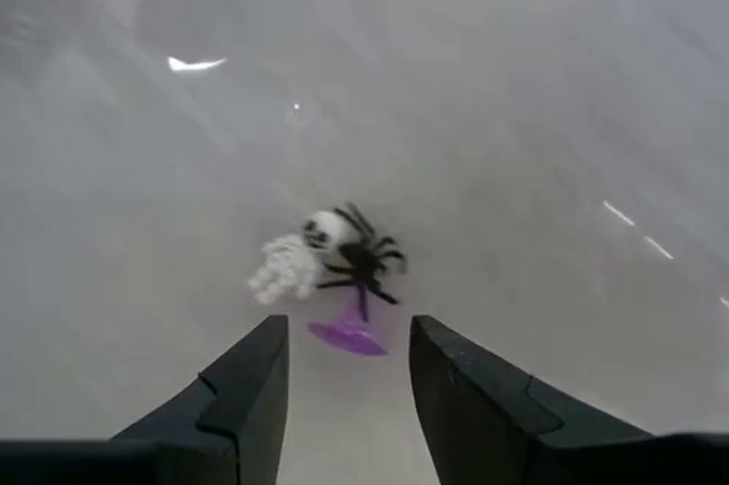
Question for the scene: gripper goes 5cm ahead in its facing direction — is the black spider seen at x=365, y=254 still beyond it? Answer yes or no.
No.
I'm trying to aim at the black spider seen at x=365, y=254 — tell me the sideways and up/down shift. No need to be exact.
0cm right, 1cm up.
